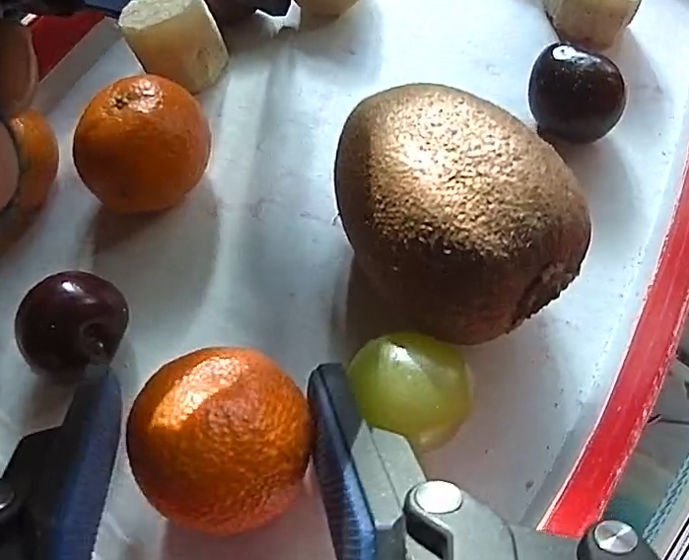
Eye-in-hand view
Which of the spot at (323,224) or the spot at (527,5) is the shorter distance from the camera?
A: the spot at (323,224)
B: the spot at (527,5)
A: the spot at (323,224)
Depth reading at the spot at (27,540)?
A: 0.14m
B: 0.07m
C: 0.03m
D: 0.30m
B: 0.07m
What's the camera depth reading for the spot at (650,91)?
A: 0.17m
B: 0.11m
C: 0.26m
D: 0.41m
A: 0.17m
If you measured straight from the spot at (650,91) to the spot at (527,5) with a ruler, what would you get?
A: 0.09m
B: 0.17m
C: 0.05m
C: 0.05m
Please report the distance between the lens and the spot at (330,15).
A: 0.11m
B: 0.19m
B: 0.19m
